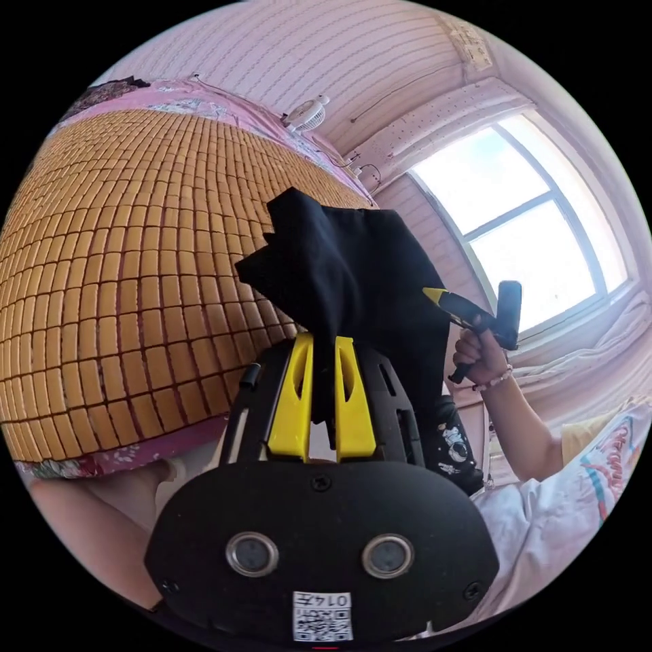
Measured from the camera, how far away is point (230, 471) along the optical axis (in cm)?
4.5

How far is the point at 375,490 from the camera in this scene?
0.139 ft

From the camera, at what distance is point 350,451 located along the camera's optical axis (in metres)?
0.059

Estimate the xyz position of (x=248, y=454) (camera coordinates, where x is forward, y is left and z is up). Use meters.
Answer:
(0.055, 0.027, -0.042)

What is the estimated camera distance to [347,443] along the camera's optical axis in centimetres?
6.2

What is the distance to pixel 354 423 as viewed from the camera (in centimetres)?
6.9

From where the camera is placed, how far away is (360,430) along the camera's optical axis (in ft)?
0.216

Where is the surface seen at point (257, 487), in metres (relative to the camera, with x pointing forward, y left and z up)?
(0.042, 0.020, -0.045)

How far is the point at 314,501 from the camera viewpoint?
0.131 ft

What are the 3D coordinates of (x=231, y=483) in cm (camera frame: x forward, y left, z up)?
(4.2, 2.8, -4.5)

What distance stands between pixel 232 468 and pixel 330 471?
3.1cm

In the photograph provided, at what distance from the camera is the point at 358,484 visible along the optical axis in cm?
4.4

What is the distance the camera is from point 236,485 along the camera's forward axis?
0.136ft
